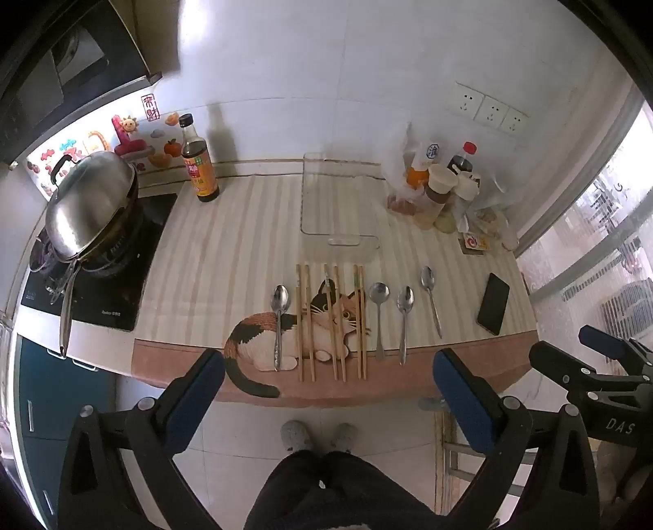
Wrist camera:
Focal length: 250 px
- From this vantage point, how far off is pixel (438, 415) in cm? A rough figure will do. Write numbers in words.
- one hundred eight centimetres
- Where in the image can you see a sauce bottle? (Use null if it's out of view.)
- (198, 161)
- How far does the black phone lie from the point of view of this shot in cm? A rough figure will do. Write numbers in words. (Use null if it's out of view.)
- fifty-two centimetres
